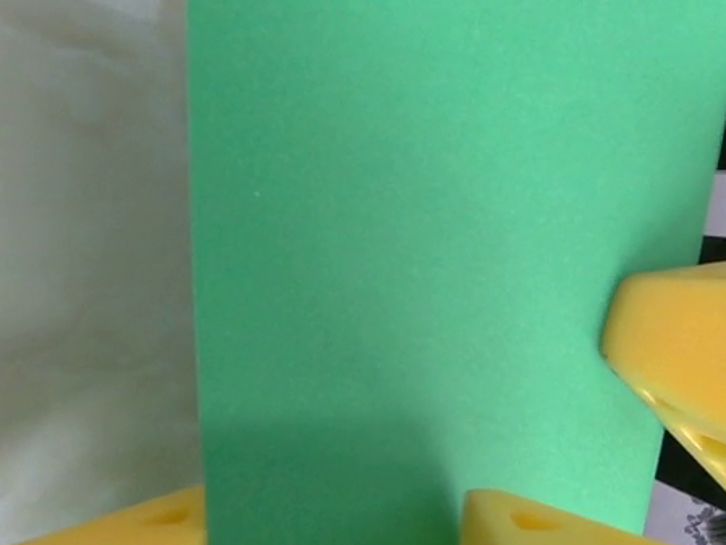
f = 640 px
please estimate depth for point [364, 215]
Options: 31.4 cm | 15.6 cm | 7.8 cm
7.8 cm

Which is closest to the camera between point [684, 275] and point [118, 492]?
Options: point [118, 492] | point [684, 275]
point [684, 275]

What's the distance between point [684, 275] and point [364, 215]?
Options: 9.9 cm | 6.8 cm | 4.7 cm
4.7 cm

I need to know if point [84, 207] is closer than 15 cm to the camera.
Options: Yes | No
Yes

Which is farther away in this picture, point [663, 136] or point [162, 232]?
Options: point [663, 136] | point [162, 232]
point [162, 232]

